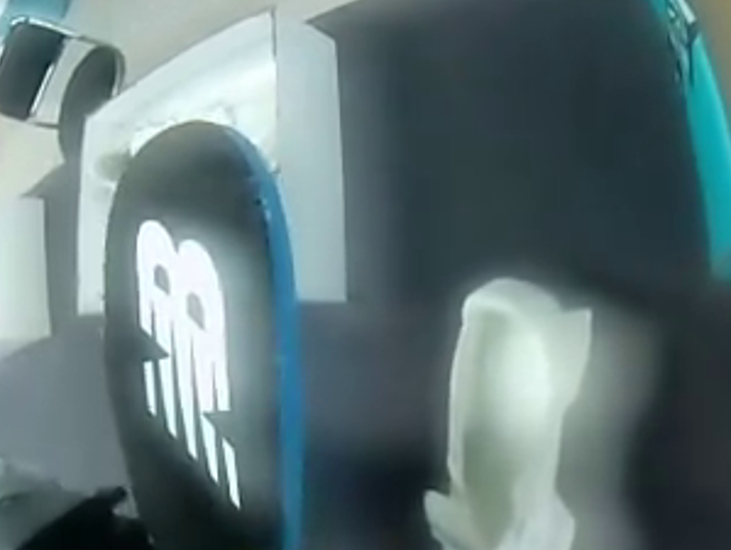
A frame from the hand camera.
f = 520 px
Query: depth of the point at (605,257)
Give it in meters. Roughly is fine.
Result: ~0.38 meters
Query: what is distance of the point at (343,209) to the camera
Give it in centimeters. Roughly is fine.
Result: ~51 centimeters
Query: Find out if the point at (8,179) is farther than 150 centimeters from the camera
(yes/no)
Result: Yes
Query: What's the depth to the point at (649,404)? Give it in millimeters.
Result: ~345 millimeters
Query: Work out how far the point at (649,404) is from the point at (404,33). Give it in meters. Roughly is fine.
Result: ~0.40 meters
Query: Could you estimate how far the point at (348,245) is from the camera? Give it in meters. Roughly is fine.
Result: ~0.51 meters
